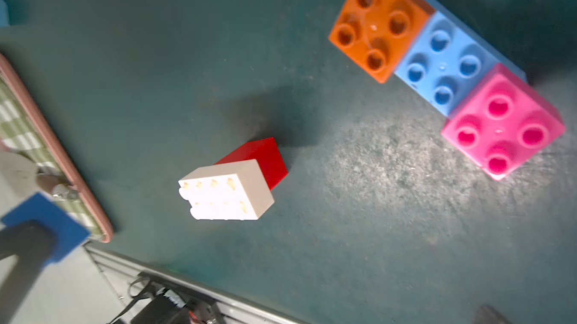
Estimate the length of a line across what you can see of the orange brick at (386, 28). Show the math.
Actual span: about 3.2 cm
Endpoints: (346, 0), (410, 45)
Span in pixels = sqrt((410 - 346)^2 + (45 - 0)^2) = 78 px
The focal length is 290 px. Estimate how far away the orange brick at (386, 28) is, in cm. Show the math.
Distance = focal length * actual span / span in pixels = 290 * 3.2 / 78 = 11.9 cm
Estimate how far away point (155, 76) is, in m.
0.263
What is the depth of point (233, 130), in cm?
24.6
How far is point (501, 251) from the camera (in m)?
0.181
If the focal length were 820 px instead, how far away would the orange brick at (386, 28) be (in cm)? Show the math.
Distance = focal length * actual span / span in pixels = 820 * 3.2 / 78 = 33.6 cm
